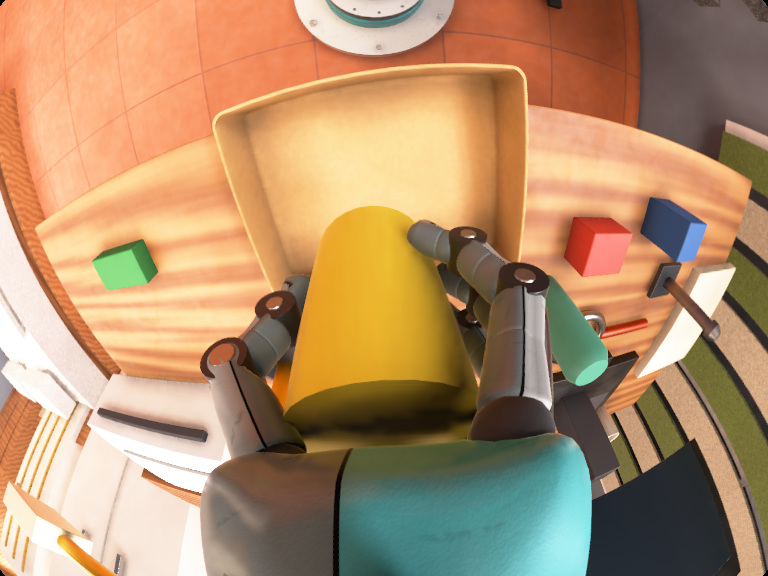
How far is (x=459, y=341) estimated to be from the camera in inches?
3.00

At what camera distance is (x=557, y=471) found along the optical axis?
28 mm

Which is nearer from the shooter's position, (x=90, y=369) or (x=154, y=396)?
(x=154, y=396)

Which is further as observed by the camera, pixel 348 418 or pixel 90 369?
pixel 90 369

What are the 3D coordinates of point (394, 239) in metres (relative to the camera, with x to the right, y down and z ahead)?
(0.004, -0.018, 0.103)

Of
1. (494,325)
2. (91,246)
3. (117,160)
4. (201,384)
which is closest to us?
(494,325)

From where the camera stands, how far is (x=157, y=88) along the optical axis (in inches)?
24.72

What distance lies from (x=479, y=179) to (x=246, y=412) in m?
0.23

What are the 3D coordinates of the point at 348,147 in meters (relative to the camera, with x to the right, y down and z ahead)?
(-0.027, -0.108, 0.202)

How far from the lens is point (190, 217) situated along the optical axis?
0.746 ft

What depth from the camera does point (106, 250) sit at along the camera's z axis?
231 mm

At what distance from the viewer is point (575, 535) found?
2.3 cm

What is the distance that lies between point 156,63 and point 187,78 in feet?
0.58

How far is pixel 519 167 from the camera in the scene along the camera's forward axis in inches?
6.79

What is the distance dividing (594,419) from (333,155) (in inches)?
21.86

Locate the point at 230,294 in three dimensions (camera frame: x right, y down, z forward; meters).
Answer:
(-0.168, 0.007, 0.283)

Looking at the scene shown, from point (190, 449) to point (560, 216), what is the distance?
532 millimetres

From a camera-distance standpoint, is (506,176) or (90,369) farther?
(90,369)

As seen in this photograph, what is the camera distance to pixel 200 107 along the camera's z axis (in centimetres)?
71.2

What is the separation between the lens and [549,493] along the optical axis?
0.084ft

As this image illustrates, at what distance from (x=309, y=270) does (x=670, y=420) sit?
1.36 m

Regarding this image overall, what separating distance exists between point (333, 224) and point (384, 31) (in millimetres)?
861

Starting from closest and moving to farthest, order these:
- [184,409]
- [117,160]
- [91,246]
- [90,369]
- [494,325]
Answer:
1. [494,325]
2. [91,246]
3. [184,409]
4. [117,160]
5. [90,369]
